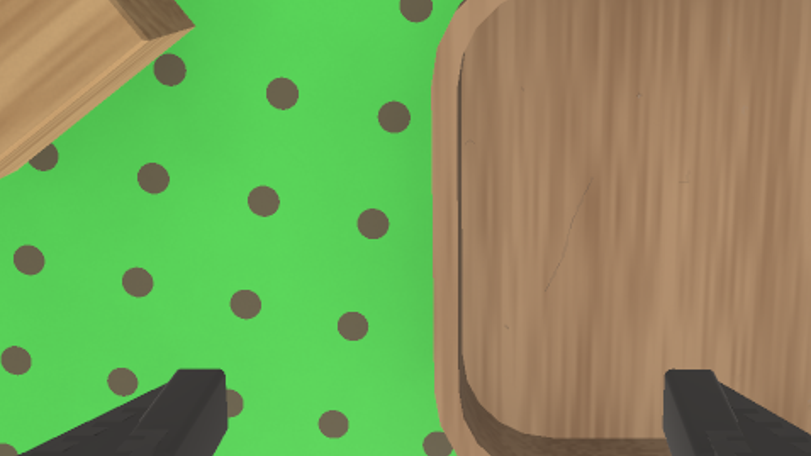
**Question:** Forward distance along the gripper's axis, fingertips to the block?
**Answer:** 8.9cm from the fingertips.

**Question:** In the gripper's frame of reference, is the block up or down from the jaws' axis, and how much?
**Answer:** Offset is 3.5cm up.

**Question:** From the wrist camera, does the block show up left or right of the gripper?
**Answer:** Looks like left.

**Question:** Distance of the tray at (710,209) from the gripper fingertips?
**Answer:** 13.1cm, roughly.

